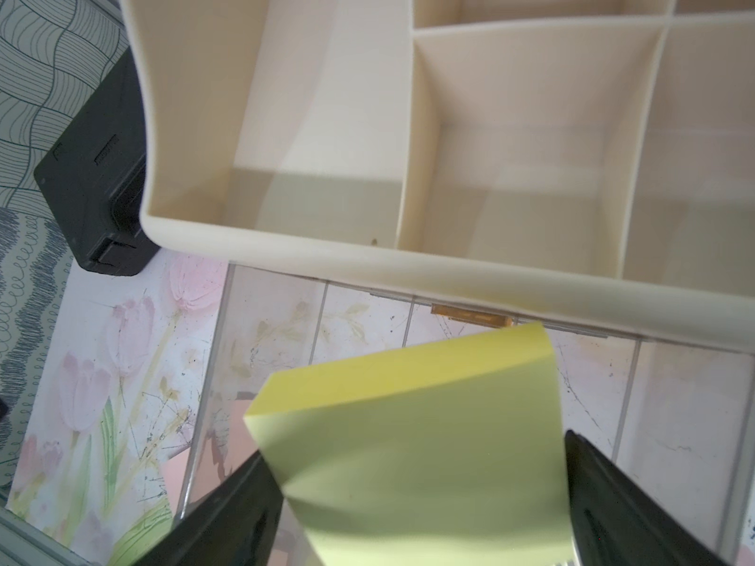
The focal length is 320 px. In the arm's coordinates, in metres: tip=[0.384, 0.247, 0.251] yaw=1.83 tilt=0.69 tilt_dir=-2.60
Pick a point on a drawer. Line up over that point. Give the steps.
Drawer: at (611, 163)
Where the gripper would land: (474, 379)
Error right in the image ≈ 0.055 m
Error up in the image ≈ 0.075 m
Image right, in the arm's axes = (cos(yaw), sin(yaw)) = (cos(1.83), sin(1.83)) = (-0.256, 0.967)
Image up, in the arm's axes = (-sin(yaw), cos(yaw)) = (-0.967, -0.256)
Move = error right · image right + error up · image up = 0.055 · (-0.256, 0.967) + 0.075 · (-0.967, -0.256) = (-0.087, 0.034) m
New position = tip + move = (0.384, 0.247) + (-0.087, 0.034) = (0.297, 0.281) m
Length of the move = √((-0.087)² + 0.034²) = 0.093 m
Lined up already (within 0.02 m)? 0.093 ≥ 0.02, so no
